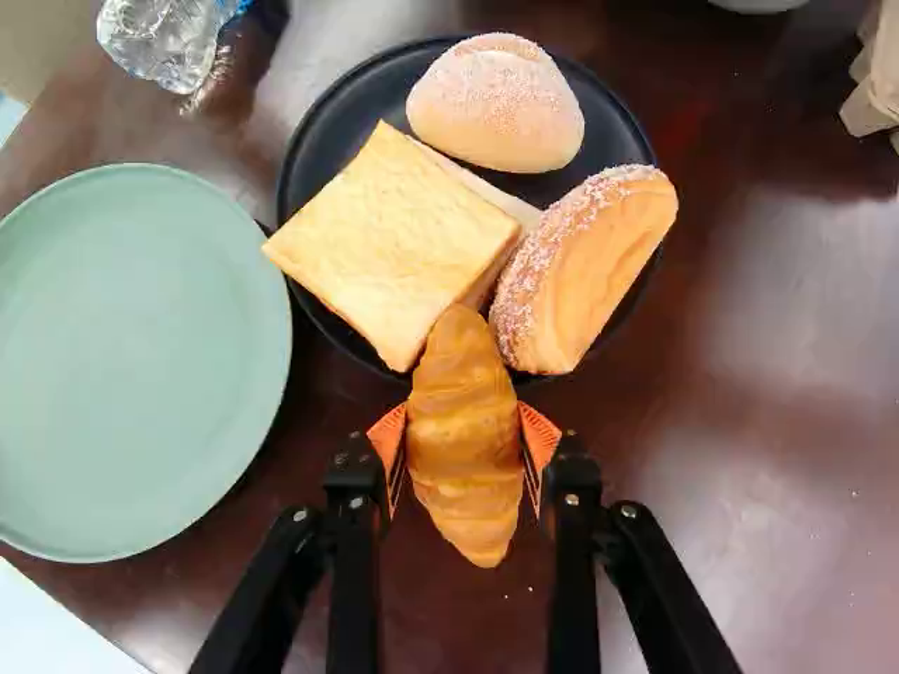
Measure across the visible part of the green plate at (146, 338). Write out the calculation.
True span ≈ 25.2 cm
Edges: (146, 164), (146, 549)
Apparent span = 549 - 164 = 385 px
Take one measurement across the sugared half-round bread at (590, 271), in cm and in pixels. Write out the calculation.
True span ≈ 6.1 cm
Edges: (529, 231), (624, 294)
Apparent span = √((624 - 529)² + (294 - 231)²) = 114 px
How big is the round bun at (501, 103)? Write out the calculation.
True span ≈ 10.4 cm
Edges: (428, 67), (580, 143)
Apparent span = √((580 - 428)² + (143 - 67)²) = 170 px
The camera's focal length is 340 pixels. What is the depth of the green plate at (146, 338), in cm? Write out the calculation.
Depth = focal length · true span / apparent span = 340 · 25.2 / 385 = 22.3 cm
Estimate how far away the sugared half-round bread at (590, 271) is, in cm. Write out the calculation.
Depth = focal length · true span / apparent span = 340 · 6.1 / 114 = 18.2 cm
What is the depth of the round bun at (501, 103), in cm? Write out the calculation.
Depth = focal length · true span / apparent span = 340 · 10.4 / 170 = 20.8 cm
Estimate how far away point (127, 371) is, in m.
0.220
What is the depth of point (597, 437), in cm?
21.6
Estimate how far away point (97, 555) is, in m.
0.193
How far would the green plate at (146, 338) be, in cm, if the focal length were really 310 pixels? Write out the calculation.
Depth = focal length · true span / apparent span = 310 · 25.2 / 385 = 20.3 cm
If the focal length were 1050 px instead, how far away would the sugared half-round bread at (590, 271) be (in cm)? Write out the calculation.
Depth = focal length · true span / apparent span = 1050 · 6.1 / 114 = 56.2 cm
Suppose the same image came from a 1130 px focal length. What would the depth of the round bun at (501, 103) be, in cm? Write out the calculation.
Depth = focal length · true span / apparent span = 1130 · 10.4 / 170 = 69.1 cm
